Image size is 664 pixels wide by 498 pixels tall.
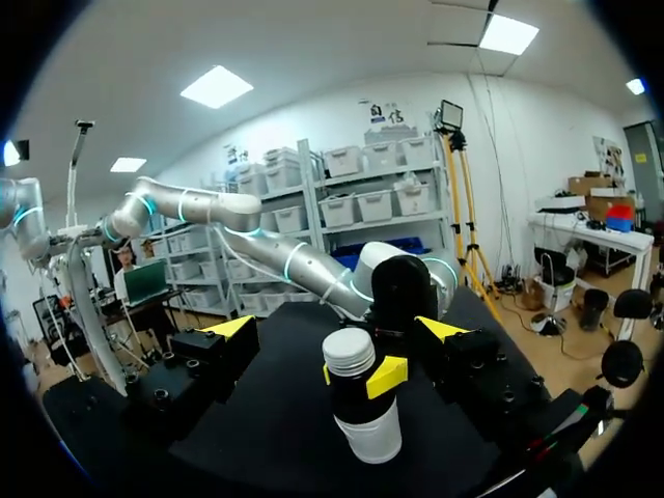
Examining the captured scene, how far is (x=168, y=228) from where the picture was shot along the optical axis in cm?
241.8

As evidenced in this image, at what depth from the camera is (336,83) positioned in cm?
202.1

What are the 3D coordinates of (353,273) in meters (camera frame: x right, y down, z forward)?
(0.033, 0.056, 0.456)

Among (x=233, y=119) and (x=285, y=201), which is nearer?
(x=285, y=201)

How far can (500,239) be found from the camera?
1850 mm

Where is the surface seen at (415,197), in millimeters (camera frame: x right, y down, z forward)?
(612, -387, 1616)

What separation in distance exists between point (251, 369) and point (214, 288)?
97.87 inches

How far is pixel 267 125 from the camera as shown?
238.7cm

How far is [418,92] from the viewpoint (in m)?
1.851

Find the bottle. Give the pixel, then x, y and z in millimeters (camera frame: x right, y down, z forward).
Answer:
(359, 411), at (19, 142, 149)

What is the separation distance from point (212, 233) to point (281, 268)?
2079 millimetres

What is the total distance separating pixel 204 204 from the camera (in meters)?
0.494

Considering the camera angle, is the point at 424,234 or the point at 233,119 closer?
the point at 424,234

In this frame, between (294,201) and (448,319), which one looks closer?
(448,319)

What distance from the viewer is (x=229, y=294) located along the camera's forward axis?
2216 millimetres

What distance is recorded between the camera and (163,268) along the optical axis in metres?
1.210

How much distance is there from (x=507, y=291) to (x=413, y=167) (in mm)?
1676

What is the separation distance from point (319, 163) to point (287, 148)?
338 mm
